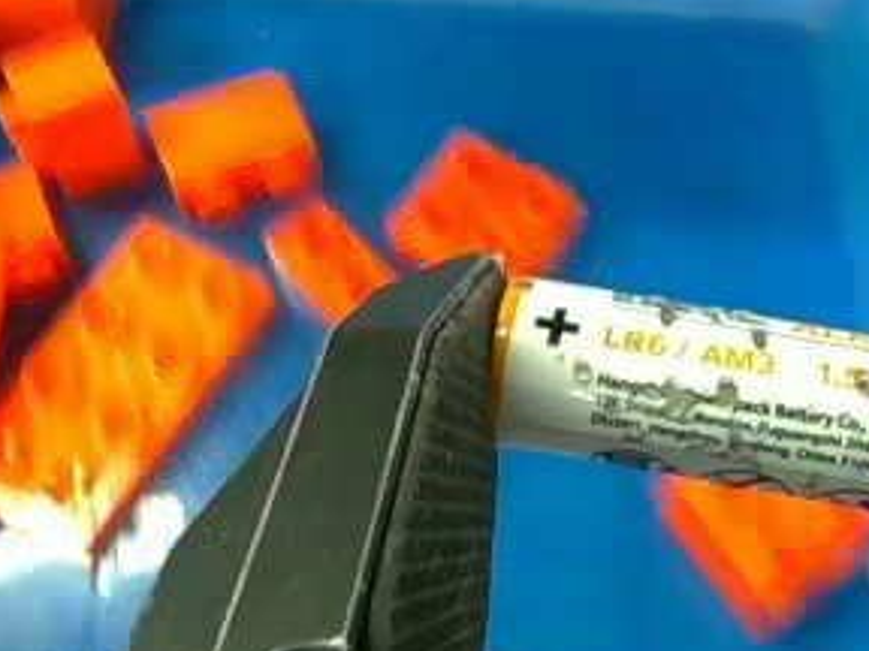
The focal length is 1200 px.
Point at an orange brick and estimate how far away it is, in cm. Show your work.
Location: (146, 345)
Opposite edges: (9, 524), (213, 251)
Size in the image = sqrt((213 - 9)**2 + (524 - 251)**2) = 341 px
Physical size ~ 6.4 cm
Distance from the camera = focal length * physical size / size in the image = 1200 * 6.4 / 341 = 22.5 cm
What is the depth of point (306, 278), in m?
0.249
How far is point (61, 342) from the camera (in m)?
0.232
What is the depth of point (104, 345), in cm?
23.1
